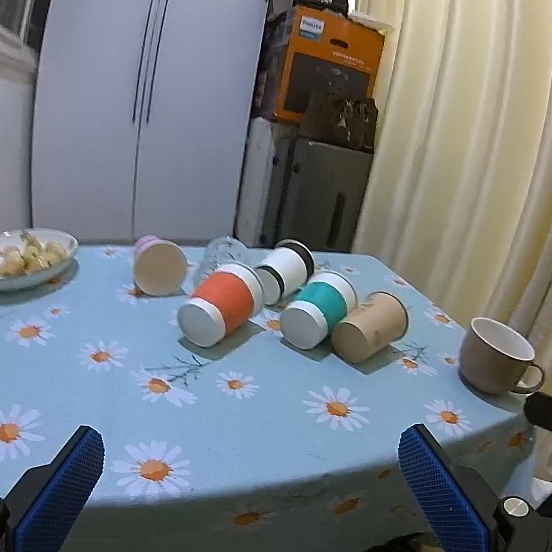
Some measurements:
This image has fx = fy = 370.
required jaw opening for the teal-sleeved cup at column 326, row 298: 56 mm
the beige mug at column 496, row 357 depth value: 366 mm
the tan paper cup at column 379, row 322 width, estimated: 57 mm
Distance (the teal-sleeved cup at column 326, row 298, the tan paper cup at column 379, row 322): 68 mm
